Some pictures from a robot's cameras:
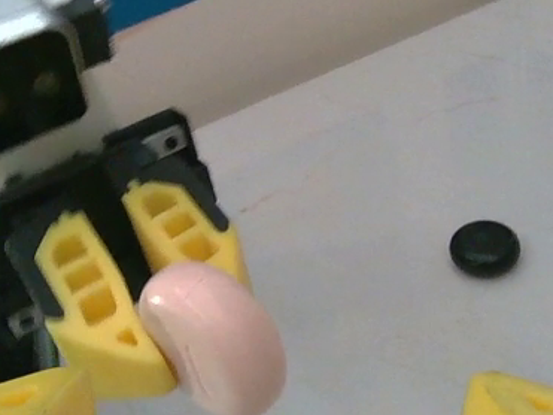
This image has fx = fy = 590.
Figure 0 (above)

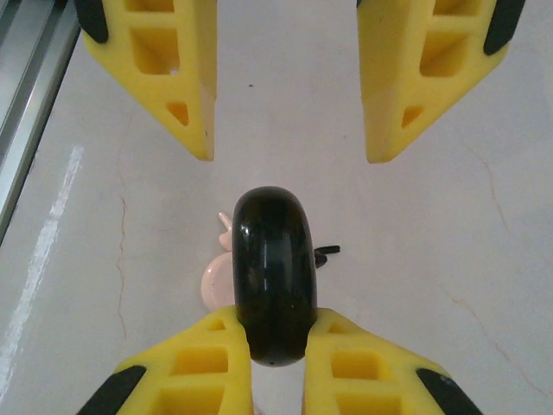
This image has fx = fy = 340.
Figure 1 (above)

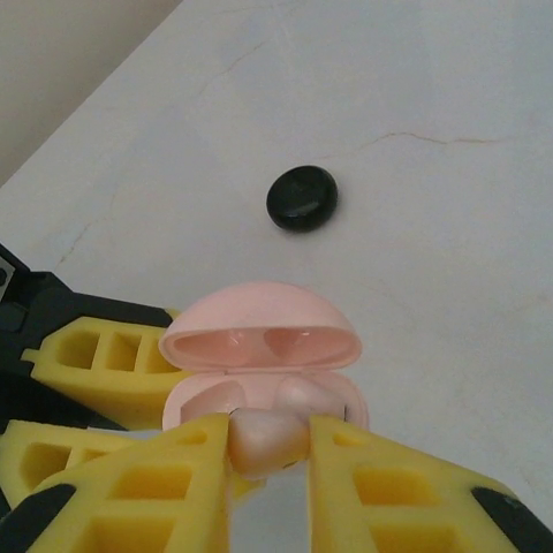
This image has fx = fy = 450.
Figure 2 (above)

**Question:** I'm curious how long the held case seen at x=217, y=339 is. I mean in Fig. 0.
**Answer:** 4.6 cm

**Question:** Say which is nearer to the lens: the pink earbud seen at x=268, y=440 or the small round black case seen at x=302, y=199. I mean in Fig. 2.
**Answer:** the pink earbud

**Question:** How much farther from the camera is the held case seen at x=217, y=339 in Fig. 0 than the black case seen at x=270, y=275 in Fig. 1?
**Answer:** 7.1 cm

